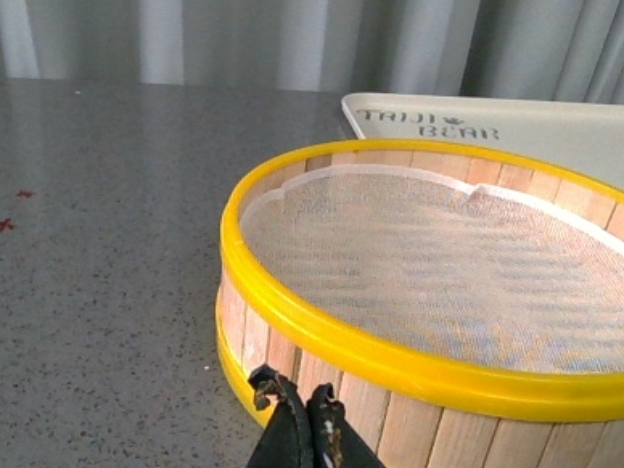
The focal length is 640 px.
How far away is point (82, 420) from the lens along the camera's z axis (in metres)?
0.251

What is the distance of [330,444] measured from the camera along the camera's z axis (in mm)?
83

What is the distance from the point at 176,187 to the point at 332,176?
0.143 m

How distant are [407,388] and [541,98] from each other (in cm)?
62.5

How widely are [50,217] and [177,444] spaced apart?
223mm

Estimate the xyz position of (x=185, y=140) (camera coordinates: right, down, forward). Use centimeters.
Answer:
(-11.1, -8.2, 56.3)

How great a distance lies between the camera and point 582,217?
36.9 centimetres

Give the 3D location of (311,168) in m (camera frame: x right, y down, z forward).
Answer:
(-0.001, -0.037, 0.368)

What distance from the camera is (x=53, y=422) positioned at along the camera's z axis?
0.248 meters

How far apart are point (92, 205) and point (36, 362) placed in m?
0.170

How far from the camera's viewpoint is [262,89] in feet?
2.407

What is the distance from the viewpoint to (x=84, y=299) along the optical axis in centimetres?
32.9

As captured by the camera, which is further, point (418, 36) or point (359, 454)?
point (418, 36)

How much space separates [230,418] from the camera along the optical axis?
263 mm

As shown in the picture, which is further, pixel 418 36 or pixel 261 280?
pixel 418 36

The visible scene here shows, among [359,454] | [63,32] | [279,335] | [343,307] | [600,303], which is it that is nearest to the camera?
[359,454]

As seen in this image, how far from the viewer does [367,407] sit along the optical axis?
0.221 metres

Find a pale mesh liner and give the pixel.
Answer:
(446,266)

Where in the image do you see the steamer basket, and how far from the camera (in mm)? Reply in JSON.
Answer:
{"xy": [478, 428], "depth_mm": 212}
